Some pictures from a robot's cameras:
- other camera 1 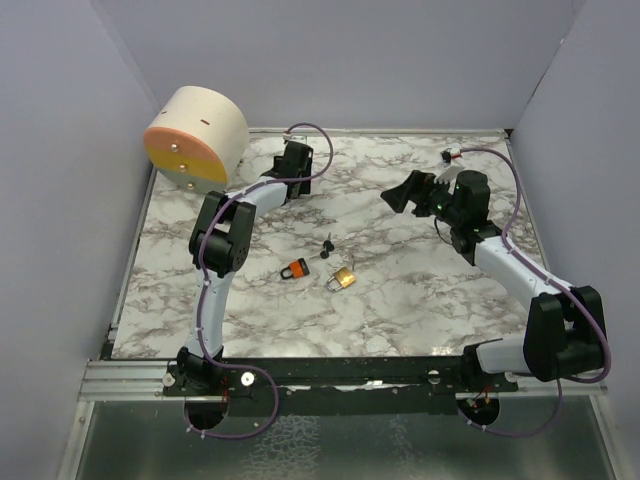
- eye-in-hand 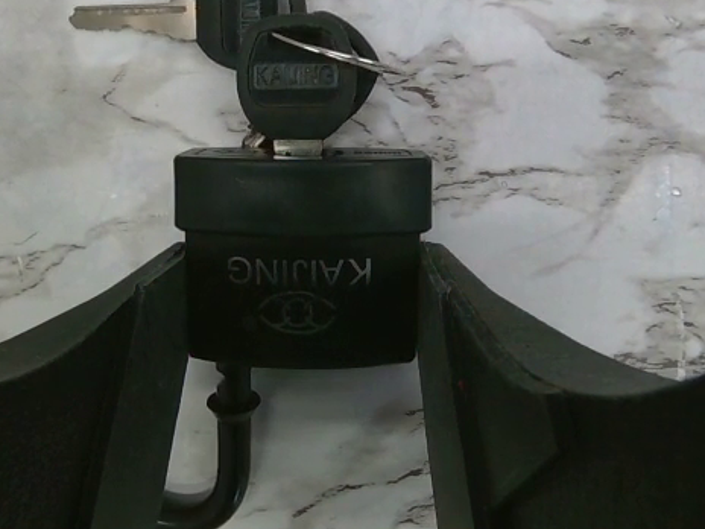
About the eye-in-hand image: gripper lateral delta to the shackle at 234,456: Left: 2 centimeters
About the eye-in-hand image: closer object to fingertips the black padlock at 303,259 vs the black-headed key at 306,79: The black padlock
